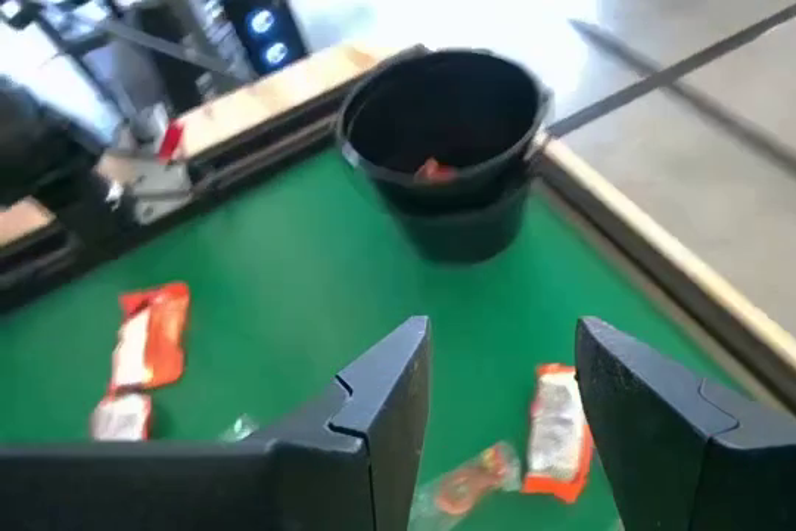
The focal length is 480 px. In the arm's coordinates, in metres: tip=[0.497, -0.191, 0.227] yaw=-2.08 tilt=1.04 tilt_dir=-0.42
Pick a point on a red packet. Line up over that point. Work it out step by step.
Red packet: pixel (149, 351)
Spot straight below the gripper: (545, 529)
Error right in the image ~ -0.293 m
Error up in the image ~ 0.124 m
Image right, in the arm's axes = (cos(yaw), sin(yaw)) = (cos(-2.08), sin(-2.08)) = (-0.487, -0.873)
Image up, in the arm's axes = (-sin(yaw), cos(yaw)) = (0.873, -0.487)
Move = error right * image right + error up * image up = -0.293 * (-0.487, -0.873) + 0.124 * (0.873, -0.487) = (0.251, 0.195) m
New position = tip + move = (0.497, -0.191) + (0.251, 0.195) = (0.748, 0.004) m
Length of the move = sqrt(0.251**2 + 0.195**2) = 0.318 m
Lined up to begin with (within 0.02 m)? 0.318 >= 0.02, so no
